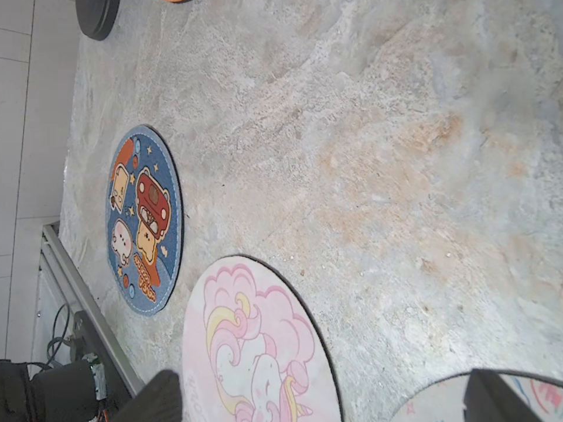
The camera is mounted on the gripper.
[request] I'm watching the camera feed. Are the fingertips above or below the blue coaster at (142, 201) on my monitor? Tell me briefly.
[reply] In the shot, the fingertips are below the blue coaster at (142, 201).
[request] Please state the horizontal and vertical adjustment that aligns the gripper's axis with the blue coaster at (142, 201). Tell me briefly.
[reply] Go 19.4 cm to the left and 13.5 cm down.
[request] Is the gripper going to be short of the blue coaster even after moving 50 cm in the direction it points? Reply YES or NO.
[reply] NO
